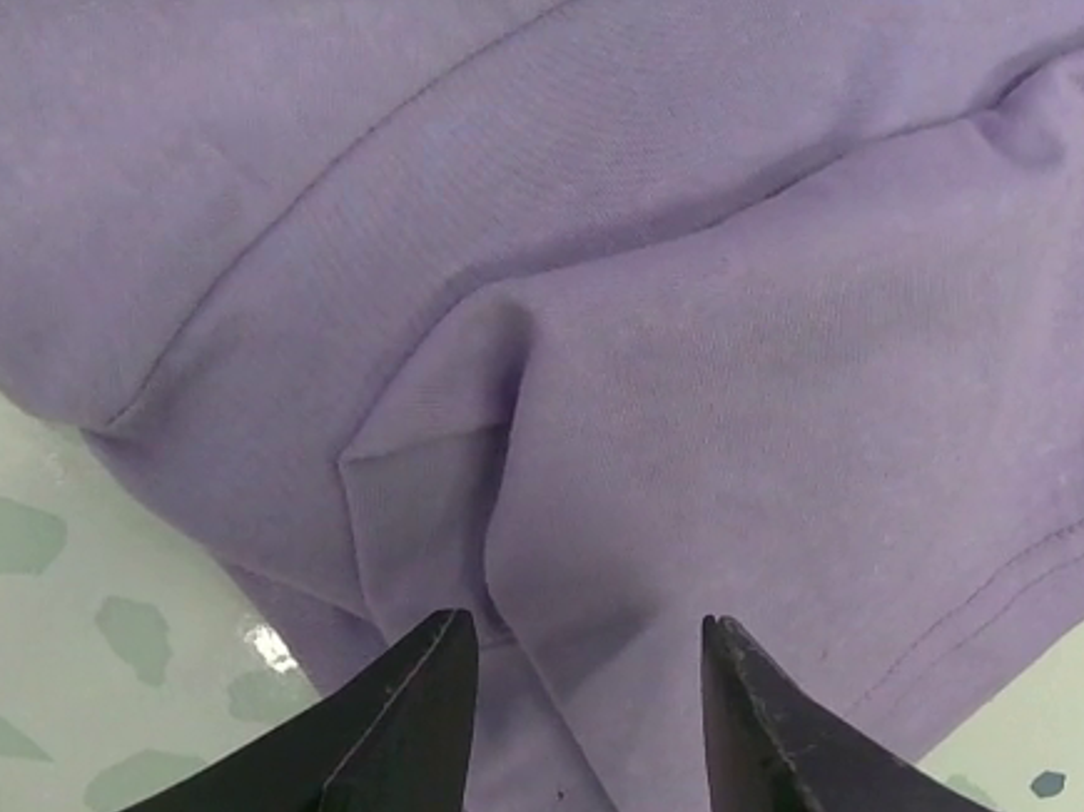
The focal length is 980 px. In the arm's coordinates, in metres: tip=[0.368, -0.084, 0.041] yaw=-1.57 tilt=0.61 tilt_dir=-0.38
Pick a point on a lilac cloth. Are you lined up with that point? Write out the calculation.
Lilac cloth: at (599, 257)
Spot straight below the gripper: (571, 602)
Offset right in the picture ≈ 0.008 m
Offset up in the picture ≈ 0.054 m
Picture right, in the arm's axes = (cos(yaw), sin(yaw)) = (cos(-1.57), sin(-1.57)) = (0.001, -1.000)
Picture up, in the arm's axes = (-sin(yaw), cos(yaw)) = (1.000, 0.001)
Move = offset right · picture right + offset up · picture up = 0.008 · (0.001, -1.000) + 0.054 · (1.000, 0.001) = (0.054, -0.008) m
Target = tip + move = (0.368, -0.084) + (0.054, -0.008) = (0.422, -0.092) m
Distance to move = √(0.054² + (-0.008)²) = 0.055 m
Lined up (within 0.02 m)? 0.055 ≥ 0.02, so no
